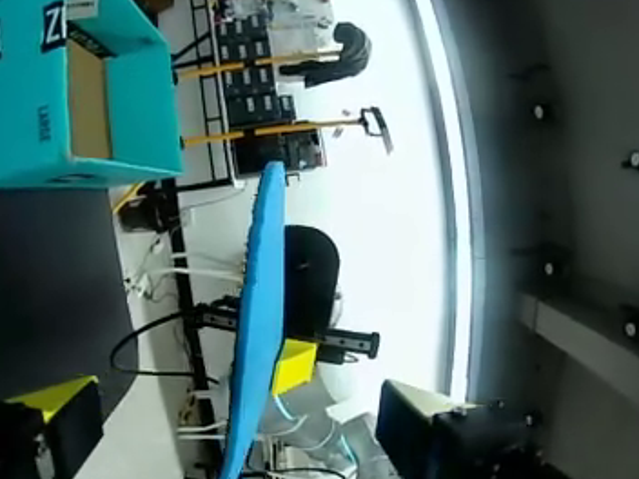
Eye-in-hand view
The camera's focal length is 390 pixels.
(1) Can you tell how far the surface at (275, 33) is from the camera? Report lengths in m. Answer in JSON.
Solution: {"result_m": 2.88}
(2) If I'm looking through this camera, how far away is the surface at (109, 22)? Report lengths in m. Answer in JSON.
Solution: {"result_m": 0.50}
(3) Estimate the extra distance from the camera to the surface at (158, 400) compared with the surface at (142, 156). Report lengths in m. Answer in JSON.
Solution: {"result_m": 1.74}
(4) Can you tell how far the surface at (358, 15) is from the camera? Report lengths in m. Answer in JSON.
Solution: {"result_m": 3.10}
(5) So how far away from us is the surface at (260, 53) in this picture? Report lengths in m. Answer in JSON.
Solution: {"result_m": 2.61}
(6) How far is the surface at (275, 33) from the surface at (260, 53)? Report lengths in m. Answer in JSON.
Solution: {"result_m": 0.44}
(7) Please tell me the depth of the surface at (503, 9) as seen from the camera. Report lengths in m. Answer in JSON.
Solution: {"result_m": 2.83}
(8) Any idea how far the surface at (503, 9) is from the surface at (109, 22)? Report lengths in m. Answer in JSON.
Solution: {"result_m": 3.64}
